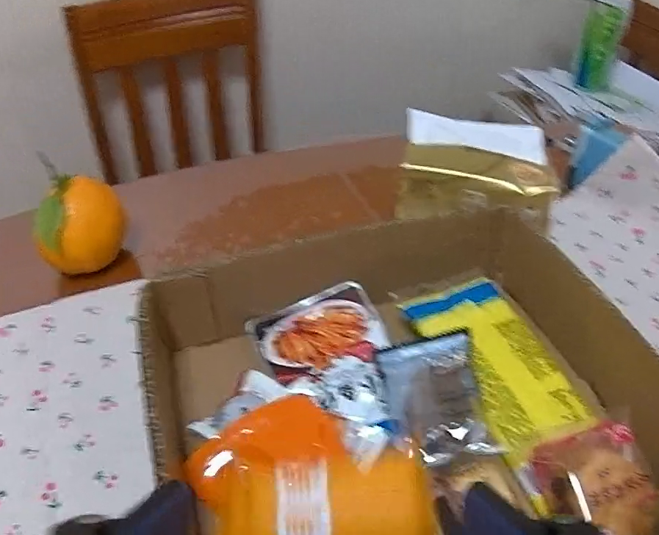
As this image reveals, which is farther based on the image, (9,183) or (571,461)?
(9,183)

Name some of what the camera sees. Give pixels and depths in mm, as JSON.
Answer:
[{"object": "cardboard box", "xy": [613, 338], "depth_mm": 279}]

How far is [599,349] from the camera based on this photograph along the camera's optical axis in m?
0.294

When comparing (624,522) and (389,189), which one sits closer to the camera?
(624,522)

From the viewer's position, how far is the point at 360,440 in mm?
265

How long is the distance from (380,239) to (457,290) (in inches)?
2.34

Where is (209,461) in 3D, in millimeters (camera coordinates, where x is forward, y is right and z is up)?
(244, -58, -91)

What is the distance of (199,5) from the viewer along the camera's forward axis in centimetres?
97.5

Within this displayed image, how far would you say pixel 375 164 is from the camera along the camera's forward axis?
0.567 meters

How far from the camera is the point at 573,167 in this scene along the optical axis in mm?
526

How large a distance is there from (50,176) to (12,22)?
369mm

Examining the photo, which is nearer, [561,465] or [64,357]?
[561,465]

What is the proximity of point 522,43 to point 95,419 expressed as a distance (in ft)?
4.509

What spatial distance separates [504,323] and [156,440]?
0.214 metres

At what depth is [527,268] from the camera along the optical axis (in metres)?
0.354

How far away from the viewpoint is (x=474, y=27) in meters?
1.243

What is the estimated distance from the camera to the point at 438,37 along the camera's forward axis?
1232mm

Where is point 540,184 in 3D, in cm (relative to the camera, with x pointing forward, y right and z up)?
(42.4, 17.2, 7.3)
